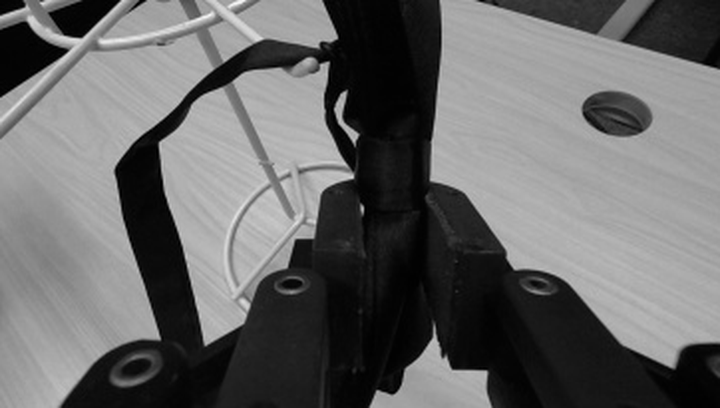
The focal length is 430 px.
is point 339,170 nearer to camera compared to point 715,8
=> Yes.
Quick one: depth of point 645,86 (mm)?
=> 348 millimeters.
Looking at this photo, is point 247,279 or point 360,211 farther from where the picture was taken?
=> Point 247,279.
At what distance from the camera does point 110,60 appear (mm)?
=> 485 millimeters.
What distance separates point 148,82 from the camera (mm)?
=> 450 millimeters.
